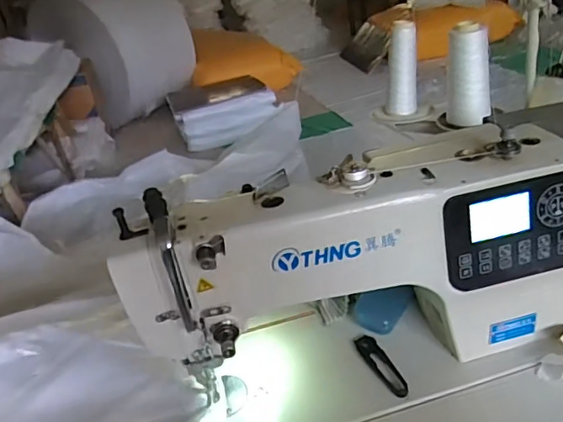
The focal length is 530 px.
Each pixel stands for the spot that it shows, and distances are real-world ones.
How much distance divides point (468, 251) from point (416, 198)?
77mm

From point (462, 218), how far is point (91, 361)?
44.5 centimetres

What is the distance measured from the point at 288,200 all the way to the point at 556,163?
0.259 meters

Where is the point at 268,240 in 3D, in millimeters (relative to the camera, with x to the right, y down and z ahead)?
(-11, 26, 471)

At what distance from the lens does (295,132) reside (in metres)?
2.150

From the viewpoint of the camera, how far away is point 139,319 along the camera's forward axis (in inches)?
19.37

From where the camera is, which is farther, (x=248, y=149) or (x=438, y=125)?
(x=248, y=149)

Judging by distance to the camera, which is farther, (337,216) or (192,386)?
(192,386)

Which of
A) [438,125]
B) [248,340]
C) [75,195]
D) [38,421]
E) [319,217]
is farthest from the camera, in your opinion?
[75,195]

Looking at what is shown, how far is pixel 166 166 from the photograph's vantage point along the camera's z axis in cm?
234.1

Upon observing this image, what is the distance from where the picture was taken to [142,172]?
7.533 ft

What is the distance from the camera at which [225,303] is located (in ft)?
1.632

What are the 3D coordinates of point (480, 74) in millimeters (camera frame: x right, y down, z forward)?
(330, -227, 842)

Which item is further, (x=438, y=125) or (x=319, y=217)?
(x=438, y=125)

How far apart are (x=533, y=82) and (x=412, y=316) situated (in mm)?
449

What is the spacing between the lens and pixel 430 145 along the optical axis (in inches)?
21.77

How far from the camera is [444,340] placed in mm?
591

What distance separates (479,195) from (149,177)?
1907 mm

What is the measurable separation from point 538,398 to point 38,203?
2190 mm

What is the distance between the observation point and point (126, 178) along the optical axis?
7.586ft

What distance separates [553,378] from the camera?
1.754 feet

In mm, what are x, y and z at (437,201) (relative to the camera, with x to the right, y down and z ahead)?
(145, -9, 480)

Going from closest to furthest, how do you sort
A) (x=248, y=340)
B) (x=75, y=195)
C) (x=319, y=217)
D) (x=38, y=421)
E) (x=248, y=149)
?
(x=319, y=217) → (x=38, y=421) → (x=248, y=340) → (x=248, y=149) → (x=75, y=195)
